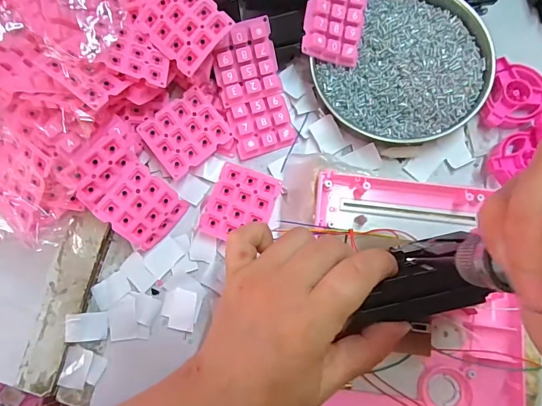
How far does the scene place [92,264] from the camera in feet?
0.952

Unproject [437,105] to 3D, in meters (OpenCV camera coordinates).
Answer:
(0.127, -0.075, 0.309)

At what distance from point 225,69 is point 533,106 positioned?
0.785 feet

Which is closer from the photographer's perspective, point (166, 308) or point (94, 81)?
point (94, 81)

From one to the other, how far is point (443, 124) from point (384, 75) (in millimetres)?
61

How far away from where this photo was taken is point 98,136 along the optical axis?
26.9 cm

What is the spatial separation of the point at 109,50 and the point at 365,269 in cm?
21.8

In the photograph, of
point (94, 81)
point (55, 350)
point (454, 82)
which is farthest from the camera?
point (454, 82)

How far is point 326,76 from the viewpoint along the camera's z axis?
317 mm

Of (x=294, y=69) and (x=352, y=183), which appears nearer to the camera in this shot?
(x=352, y=183)

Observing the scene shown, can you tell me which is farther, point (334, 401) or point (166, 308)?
point (166, 308)

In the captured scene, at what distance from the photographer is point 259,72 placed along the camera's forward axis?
304 millimetres

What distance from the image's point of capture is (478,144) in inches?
12.68

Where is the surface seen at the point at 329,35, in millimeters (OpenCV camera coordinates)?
(45, -131, 307)

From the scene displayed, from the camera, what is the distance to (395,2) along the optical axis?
0.332 metres

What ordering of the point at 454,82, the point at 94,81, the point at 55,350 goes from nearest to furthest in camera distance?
the point at 94,81 → the point at 55,350 → the point at 454,82

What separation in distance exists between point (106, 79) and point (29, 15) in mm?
79

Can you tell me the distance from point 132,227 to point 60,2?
0.554ft

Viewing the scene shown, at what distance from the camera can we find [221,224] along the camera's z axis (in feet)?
0.976

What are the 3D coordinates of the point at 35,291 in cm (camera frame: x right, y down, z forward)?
(-18.1, 6.8, 28.4)

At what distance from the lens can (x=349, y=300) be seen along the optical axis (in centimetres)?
19.7

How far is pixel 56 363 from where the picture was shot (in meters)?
0.275

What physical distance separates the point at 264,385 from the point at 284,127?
19.8 cm
